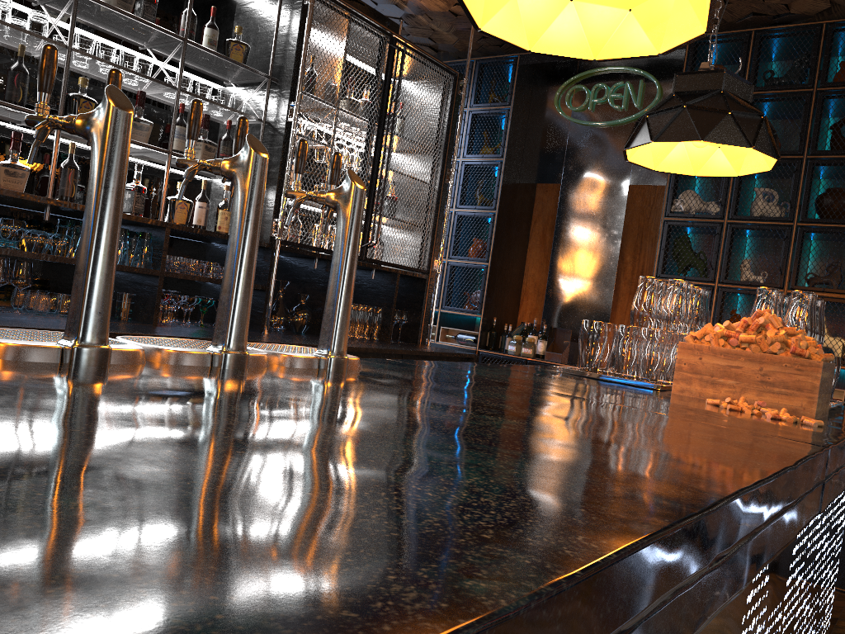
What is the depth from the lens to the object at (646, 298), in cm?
297.5
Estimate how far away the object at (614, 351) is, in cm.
301.2
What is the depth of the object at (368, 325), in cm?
499.4
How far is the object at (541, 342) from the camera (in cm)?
591.7
